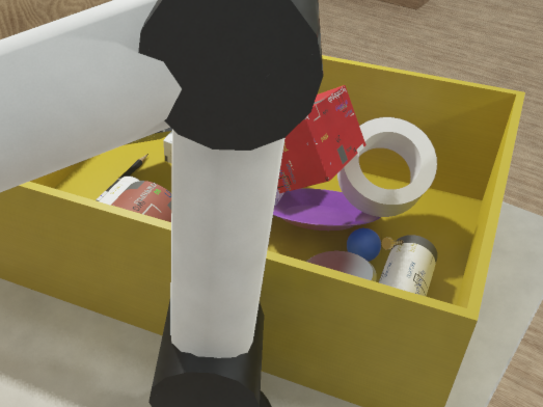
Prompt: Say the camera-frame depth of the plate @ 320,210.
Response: roughly 82.3 centimetres

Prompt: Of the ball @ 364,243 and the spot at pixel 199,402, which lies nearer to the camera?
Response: the spot at pixel 199,402

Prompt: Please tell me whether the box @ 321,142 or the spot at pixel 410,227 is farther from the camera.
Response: the spot at pixel 410,227

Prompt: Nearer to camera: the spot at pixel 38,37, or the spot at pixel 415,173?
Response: the spot at pixel 38,37

